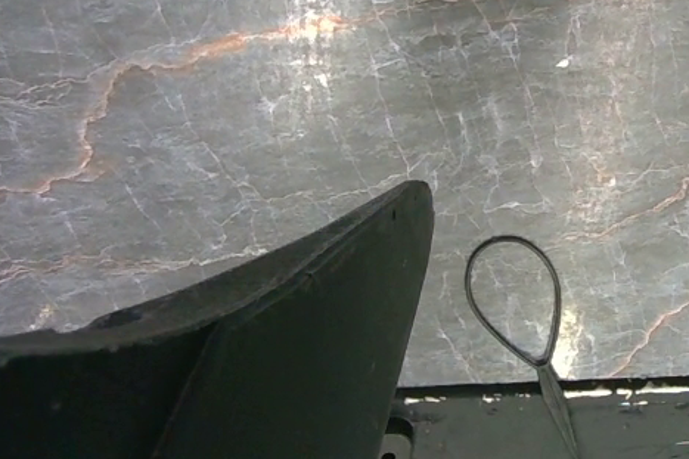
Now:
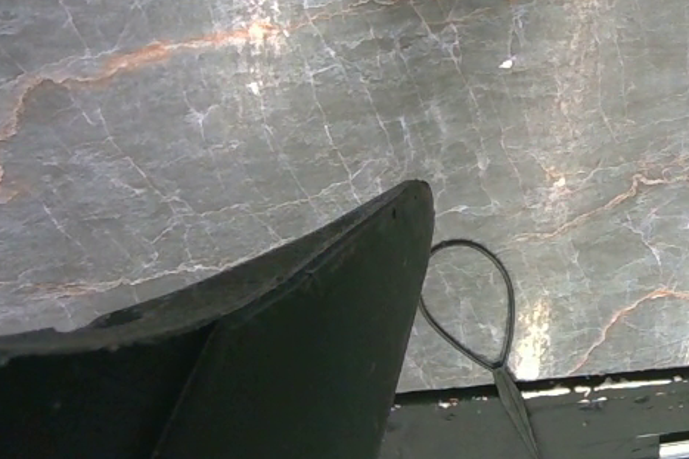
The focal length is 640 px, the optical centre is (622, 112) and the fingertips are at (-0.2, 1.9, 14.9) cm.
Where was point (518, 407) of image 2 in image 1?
[560, 406]
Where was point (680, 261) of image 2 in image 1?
out of view
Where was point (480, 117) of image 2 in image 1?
[535, 115]
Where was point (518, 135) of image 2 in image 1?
[571, 133]
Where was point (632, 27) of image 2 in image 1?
[687, 30]
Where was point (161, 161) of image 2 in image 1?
[233, 147]
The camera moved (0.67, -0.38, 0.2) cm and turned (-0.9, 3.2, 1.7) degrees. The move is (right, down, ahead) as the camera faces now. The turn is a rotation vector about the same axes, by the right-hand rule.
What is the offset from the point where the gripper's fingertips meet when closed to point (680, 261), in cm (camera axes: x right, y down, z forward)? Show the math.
Match in image 1: out of view, so can't triangulate
Estimated depth ≈ 31.2 cm
Right of the camera = (x − centre x) × depth ÷ focal length = (680 − 622) × 31.2 ÷ 640 = 2.8 cm
Down from the camera = (y − centre y) × depth ÷ focal length = (261 − 112) × 31.2 ÷ 640 = 7.3 cm
From the fingertips = (right, down, depth) − fingertips = (2.8, 7.3, 31.2) − (-0.2, 1.9, 14.9) = (3.0, 5.4, 16.3) cm
Between the fingers? no
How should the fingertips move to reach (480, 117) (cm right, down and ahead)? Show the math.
Match in image 1: (535, 115)
Lens distortion: small
Without the rotation = (535, 115) rotated by (0.9, -3.2, -1.7) degrees = (498, 108)
Parallax in x = 498 − 480 = 18 px
Pixels from centre = 498 − 622 = -124 px
Depth = (focal length × move right − pixels from centre × move ahead) ÷ parallax = (640 × 0.67 − (-124) × 0.2) ÷ 18 = (428.8 − (-24.8)) ÷ 18 = 453.6 ÷ 18 = 25.2 cm
Right of the camera = (x − centre x) × depth ÷ focal length = (480 − 622) × 25.2 ÷ 640 = -5.6 cm
Down from the camera = (y − centre y) × depth ÷ focal length = (117 − 112) × 25.2 ÷ 640 = 0.2 cm
From the fingertips = (right, down, depth) − fingertips = (-5.6, 0.2, 25.2) − (-0.2, 1.9, 14.9) = (-5.4, -1.7, 10.3) cm
Between the fingers? no
